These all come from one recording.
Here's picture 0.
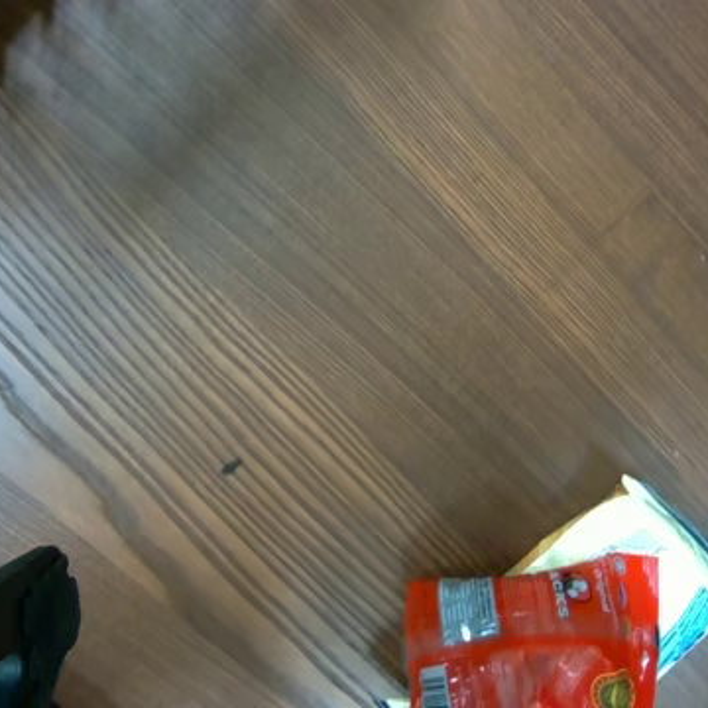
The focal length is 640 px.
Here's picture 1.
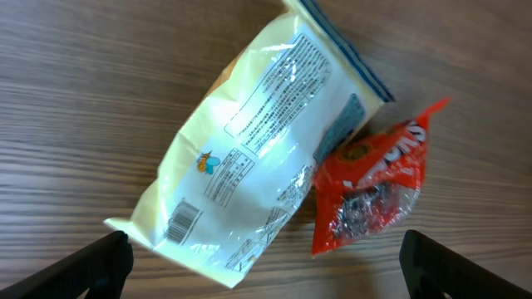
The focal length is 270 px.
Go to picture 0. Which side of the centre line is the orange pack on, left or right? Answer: right
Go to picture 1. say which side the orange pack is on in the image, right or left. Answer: right
